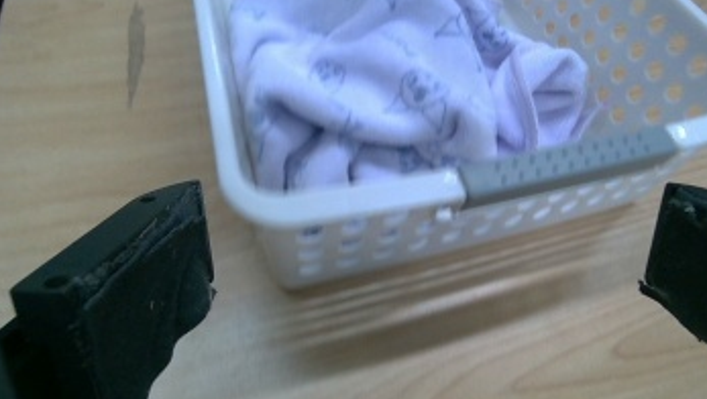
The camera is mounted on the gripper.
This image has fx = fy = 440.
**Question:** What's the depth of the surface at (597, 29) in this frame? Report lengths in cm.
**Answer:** The depth of the surface at (597, 29) is 23.3 centimeters.

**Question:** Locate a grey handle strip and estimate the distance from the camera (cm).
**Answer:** (567, 163), 12.8 centimeters

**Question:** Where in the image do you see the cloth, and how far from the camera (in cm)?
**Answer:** (400, 68), 18.3 centimeters

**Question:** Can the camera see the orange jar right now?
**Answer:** No

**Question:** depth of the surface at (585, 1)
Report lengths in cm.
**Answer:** The camera is separated from the surface at (585, 1) by 23.7 centimeters.

